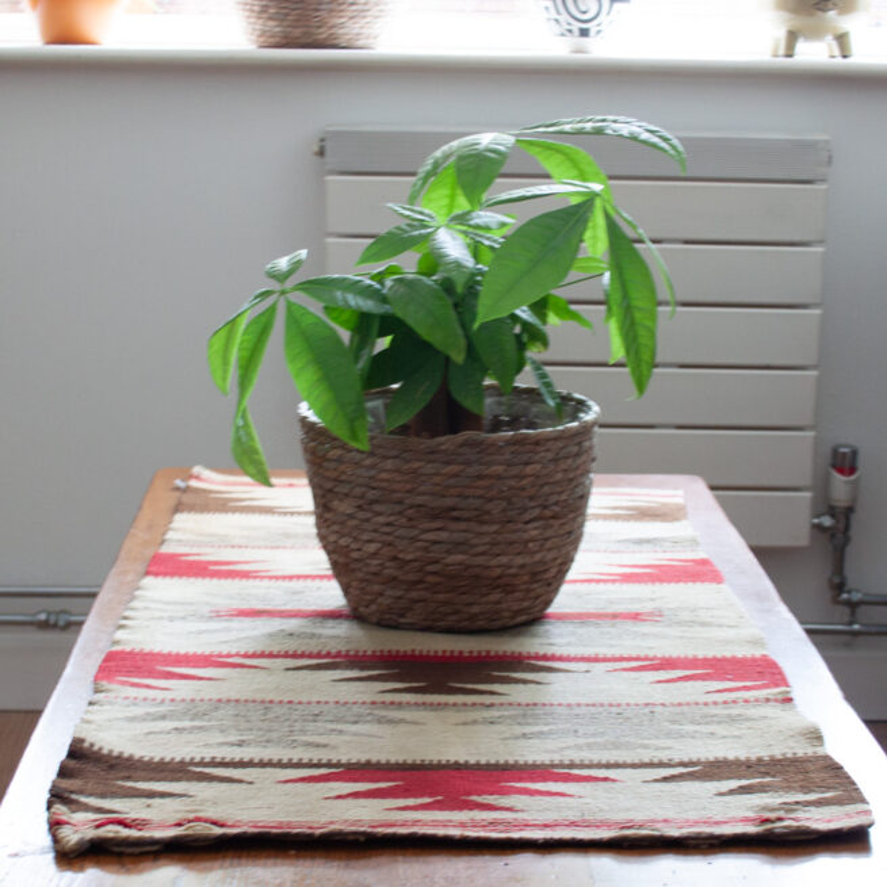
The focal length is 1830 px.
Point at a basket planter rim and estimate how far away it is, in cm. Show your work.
Pixel: (469, 436)
Opposite edges: (304, 420), (599, 415)
Apparent size = sqrt((599 - 304)**2 + (420 - 415)**2) = 295 px
Real size ~ 23.1 cm
Depth = focal length * real size / apparent size = 1830 * 23.1 / 295 = 143.3 cm
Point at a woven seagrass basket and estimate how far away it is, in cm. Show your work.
Pixel: (454, 513)
Opposite edges: (321, 543), (589, 484)
Apparent size = sqrt((589 - 321)**2 + (543 - 484)**2) = 274 px
Real size ~ 20.5 cm
Depth = focal length * real size / apparent size = 1830 * 20.5 / 274 = 136.9 cm
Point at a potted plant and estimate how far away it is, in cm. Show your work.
Pixel: (424, 373)
Opposite edges: (371, 620), (554, 121)
Apparent size = sqrt((554 - 371)**2 + (620 - 121)**2) = 531 px
Real size ~ 39.3 cm
Depth = focal length * real size / apparent size = 1830 * 39.3 / 531 = 135.4 cm
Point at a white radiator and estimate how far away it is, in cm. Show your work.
Pixel: (718, 314)
Opposite edges: (332, 127), (811, 400)
Apparent size = sqrt((811 - 332)**2 + (400 - 127)**2) = 551 px
Real size ~ 73.9 cm
Depth = focal length * real size / apparent size = 1830 * 73.9 / 551 = 245.4 cm
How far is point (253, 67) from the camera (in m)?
2.431
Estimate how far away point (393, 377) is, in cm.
135.4
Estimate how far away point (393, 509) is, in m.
1.351
